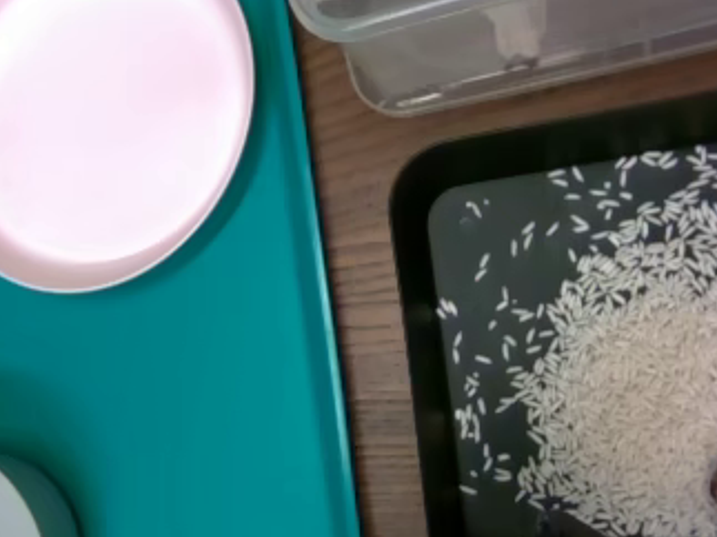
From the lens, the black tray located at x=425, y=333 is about 31.4 centimetres away.
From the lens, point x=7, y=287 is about 35.9 centimetres away.
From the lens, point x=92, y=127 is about 35.1 centimetres away.
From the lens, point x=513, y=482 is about 30.3 centimetres away.
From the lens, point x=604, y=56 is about 30.2 centimetres away.
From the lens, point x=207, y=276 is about 33.7 centimetres away.
